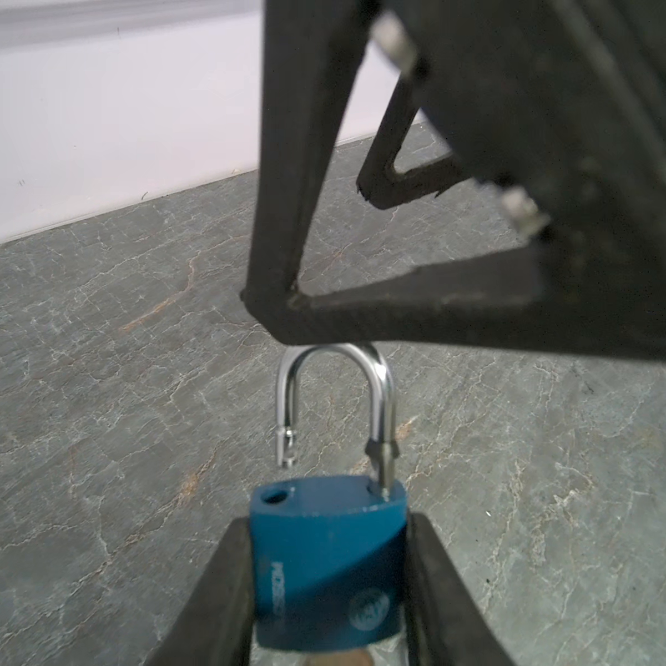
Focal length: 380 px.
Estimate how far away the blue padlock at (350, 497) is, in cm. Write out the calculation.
True span ≈ 3.6 cm
Edges: (251, 497), (406, 497)
Span in the image = 406 - 251 = 155 px
Distance = focal length · true span / span in the image = 380 · 3.6 / 155 = 8.8 cm
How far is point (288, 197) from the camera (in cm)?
6.1
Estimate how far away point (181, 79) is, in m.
0.460
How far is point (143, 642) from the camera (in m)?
0.225
